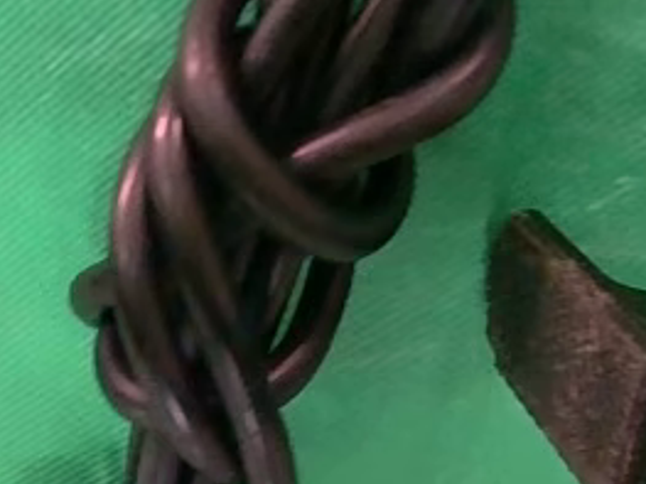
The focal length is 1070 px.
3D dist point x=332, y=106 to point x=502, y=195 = 4.8 centimeters.
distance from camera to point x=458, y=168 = 17.0 centimeters.
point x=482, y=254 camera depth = 17.6 centimeters.
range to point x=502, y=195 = 17.2 centimeters.
